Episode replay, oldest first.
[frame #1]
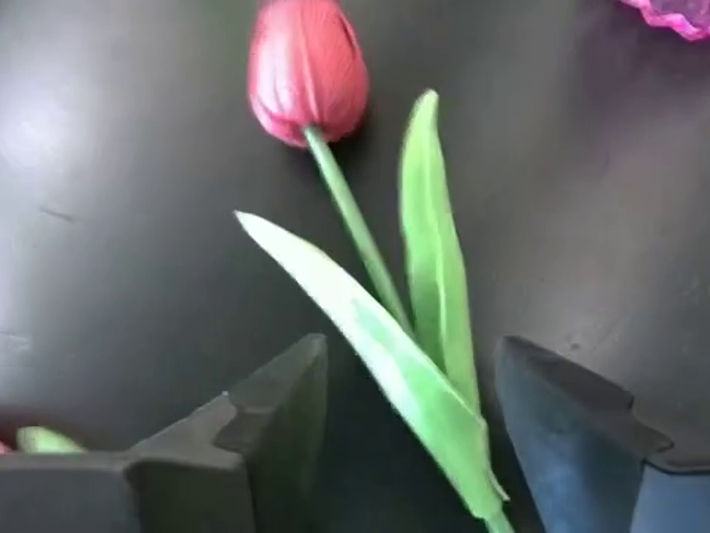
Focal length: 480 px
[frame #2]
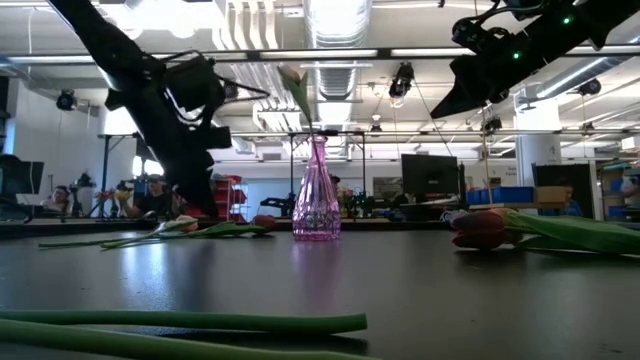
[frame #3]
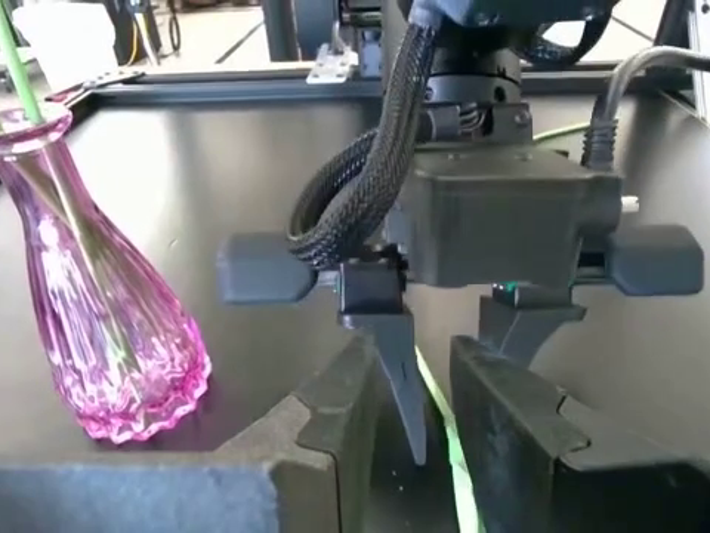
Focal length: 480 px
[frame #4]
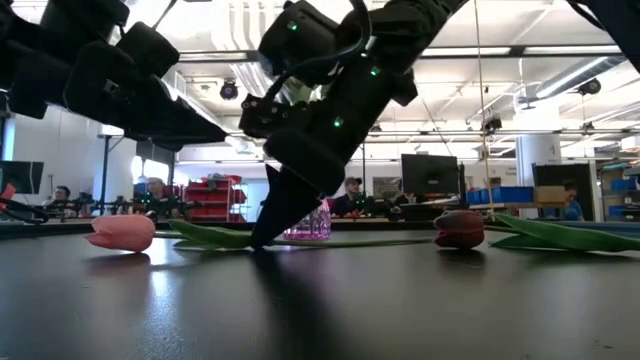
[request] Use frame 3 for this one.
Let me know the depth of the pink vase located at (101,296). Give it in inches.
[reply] roughly 8.2 in
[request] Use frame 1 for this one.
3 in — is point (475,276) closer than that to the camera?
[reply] no
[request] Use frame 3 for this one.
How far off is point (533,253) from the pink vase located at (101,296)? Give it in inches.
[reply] roughly 7.0 in
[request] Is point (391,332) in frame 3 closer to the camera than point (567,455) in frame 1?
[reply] no
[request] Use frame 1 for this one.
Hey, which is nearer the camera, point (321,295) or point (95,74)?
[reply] point (321,295)
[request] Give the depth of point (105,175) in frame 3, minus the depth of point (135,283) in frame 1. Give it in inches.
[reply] 12.2 in
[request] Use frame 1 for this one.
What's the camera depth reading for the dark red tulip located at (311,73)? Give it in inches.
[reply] roughly 5.0 in
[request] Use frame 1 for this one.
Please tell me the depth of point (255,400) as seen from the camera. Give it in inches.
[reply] roughly 2.8 in
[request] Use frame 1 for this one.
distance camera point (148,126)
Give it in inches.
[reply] roughly 6.5 in
